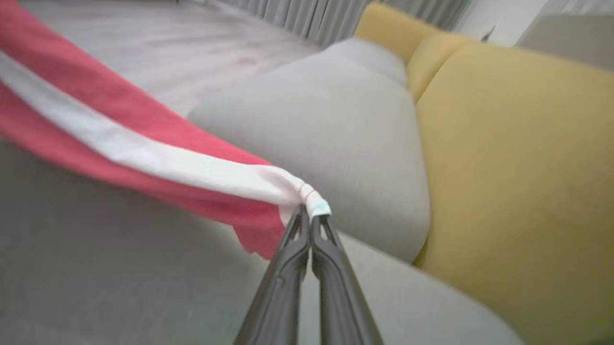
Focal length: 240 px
(1) I'd like the distance from the camera to the spot at pixel column 458, row 13. (Unit: cm) Reply in plain English.
Solution: It's about 251.2 cm away.
(2) I'd like the distance from the camera to the yellow backrest near column 518, row 167. (Unit: cm) Reply in plain English.
Solution: It's about 37.3 cm away.
(3) I'd like the distance from the camera to the spot at pixel column 402, row 18. (Unit: cm) Reply in plain English.
Solution: It's about 210.3 cm away.
(4) I'd like the distance from the camera to the spot at pixel column 141, row 205. (Unit: cm) Reply in plain English.
Solution: It's about 22.6 cm away.
(5) I'd like the distance from the camera to the grey seat cushions near column 345, row 129. (Unit: cm) Reply in plain English.
Solution: It's about 54.9 cm away.
